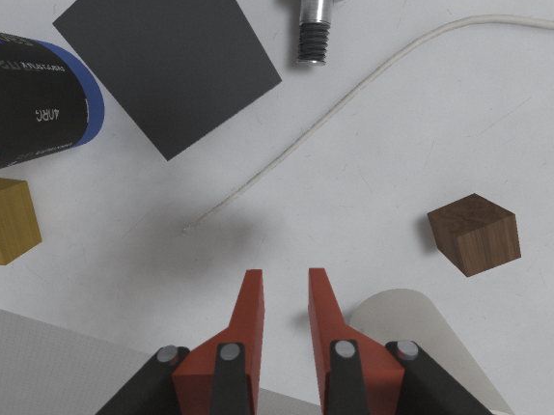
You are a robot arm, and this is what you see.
<question>How much greater is the camera distance to the block at pixel x=3, y=220 than to the cube at pixel x=170, y=52?
(a) 13.9 cm
(b) 6.7 cm</question>
<answer>b</answer>
<question>The bolt at pixel x=317, y=12 further away than pixel x=106, y=296?
(a) No
(b) Yes</question>
<answer>a</answer>
<question>How distant is pixel x=106, y=296 from pixel x=50, y=405?
(a) 61.5 cm
(b) 100.3 cm
(c) 163.3 cm</question>
<answer>c</answer>
<question>Estimate depth: pixel x=24, y=389.
(a) 57.7 cm
(b) 121.2 cm</question>
<answer>b</answer>
<question>Farther one, pixel x=457, y=364 or pixel x=58, y=395?
(a) pixel x=58, y=395
(b) pixel x=457, y=364</question>
<answer>a</answer>
<question>For the log: distance between the cube at pixel x=170, y=52 and pixel x=24, y=389?
(a) 178.6 cm
(b) 731.4 cm
(c) 361.4 cm</question>
<answer>a</answer>
<question>Tell me the distance from the viewpoint to pixel x=439, y=70.
(a) 28.7 cm
(b) 15.2 cm
(c) 8.1 cm</question>
<answer>b</answer>
<question>Looking at this photo, what's the depth of pixel x=50, y=405?
(a) 225.4 cm
(b) 126.4 cm
(c) 70.8 cm
(d) 402.2 cm</question>
<answer>b</answer>
